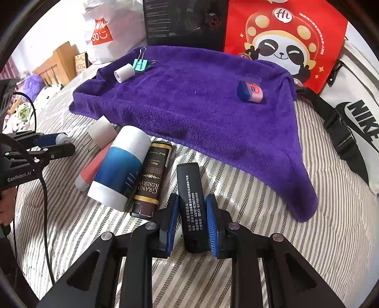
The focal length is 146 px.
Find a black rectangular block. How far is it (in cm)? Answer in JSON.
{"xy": [191, 206], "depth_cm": 11.2}
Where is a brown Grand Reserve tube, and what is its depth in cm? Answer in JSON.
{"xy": [151, 179], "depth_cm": 12.6}
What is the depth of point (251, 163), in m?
0.124
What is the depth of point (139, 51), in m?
0.253
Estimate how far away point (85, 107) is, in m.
0.172
